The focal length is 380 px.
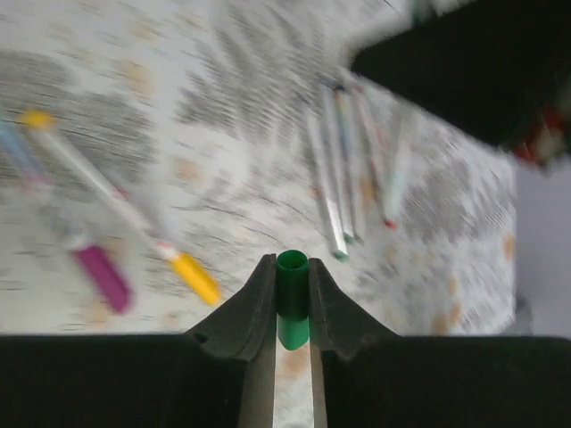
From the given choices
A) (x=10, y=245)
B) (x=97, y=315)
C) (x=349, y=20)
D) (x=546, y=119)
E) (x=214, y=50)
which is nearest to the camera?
(x=546, y=119)

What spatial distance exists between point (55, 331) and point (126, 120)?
115mm

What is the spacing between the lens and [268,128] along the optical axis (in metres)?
0.273

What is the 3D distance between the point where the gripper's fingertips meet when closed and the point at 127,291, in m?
0.110

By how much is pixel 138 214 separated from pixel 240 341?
16.5 centimetres

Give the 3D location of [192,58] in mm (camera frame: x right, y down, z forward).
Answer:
(-56, -94, 235)

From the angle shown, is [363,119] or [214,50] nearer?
[214,50]

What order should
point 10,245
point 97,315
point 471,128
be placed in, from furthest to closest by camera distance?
point 97,315, point 10,245, point 471,128

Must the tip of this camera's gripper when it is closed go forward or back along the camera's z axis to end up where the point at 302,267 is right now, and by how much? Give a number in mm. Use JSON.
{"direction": "back", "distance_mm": 20}

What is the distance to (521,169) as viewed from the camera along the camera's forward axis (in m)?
0.594

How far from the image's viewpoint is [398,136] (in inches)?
14.57

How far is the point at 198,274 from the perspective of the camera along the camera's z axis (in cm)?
23.4

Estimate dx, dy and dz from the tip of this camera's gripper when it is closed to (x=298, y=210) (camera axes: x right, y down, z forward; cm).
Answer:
(0.6, -2.3, 14.5)

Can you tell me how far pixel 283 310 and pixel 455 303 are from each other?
1.305ft

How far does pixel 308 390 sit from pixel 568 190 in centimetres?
51.1

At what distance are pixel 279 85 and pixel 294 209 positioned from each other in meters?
0.091

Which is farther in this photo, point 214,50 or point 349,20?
point 349,20

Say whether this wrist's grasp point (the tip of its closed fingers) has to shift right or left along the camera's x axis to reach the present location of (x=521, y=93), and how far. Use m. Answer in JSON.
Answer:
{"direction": "right", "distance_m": 0.083}

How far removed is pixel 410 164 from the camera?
38.5 centimetres

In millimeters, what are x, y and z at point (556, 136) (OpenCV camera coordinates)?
(92, -26, 126)

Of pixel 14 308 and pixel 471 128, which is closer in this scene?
pixel 471 128

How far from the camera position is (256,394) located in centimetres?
6.5

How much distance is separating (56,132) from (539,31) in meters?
0.213

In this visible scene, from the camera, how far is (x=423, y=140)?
0.398 metres

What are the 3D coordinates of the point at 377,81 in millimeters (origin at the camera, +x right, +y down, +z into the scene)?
(41, -59, 170)

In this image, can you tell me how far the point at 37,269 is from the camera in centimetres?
19.0

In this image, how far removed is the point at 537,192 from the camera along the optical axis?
1.930 feet
